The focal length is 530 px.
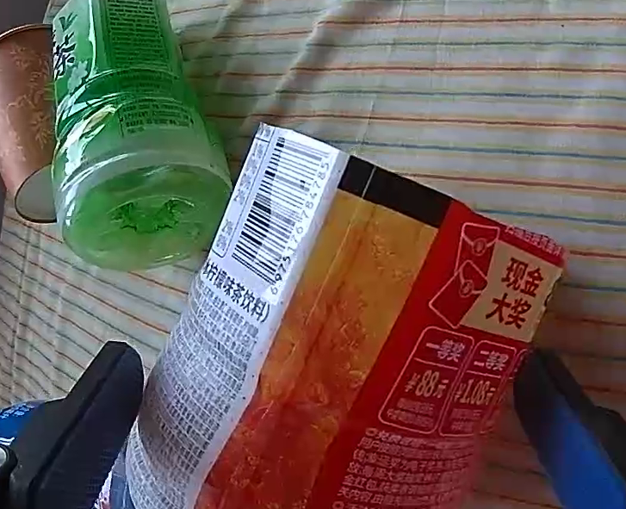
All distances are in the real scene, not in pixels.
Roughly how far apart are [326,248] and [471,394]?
3.8cm

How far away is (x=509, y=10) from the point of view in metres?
0.154

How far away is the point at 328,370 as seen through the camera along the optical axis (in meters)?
0.086

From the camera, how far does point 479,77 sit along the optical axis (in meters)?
0.159

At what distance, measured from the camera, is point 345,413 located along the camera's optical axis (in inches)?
3.39

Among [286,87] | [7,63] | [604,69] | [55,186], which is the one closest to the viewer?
[604,69]

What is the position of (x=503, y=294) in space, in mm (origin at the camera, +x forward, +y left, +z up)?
(89, -33, -7)

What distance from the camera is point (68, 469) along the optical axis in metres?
0.079

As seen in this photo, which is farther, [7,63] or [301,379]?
[7,63]

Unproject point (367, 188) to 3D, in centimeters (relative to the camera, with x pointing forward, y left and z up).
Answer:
(8.3, -0.9, 1.0)

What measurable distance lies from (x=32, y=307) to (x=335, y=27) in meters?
0.233

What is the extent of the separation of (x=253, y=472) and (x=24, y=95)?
210 mm

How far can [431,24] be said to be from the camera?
0.169 metres

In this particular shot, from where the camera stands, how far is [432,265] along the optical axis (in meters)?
0.084

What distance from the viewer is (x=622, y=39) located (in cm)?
13.3

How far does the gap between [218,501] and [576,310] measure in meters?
0.107

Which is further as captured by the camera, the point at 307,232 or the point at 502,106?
the point at 502,106

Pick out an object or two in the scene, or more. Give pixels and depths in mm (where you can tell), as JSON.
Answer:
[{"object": "brown paper cup", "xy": [11, 114], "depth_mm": 213}, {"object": "green bottle", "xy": [123, 131], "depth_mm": 159}, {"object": "clear red-labelled cup", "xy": [338, 389]}]
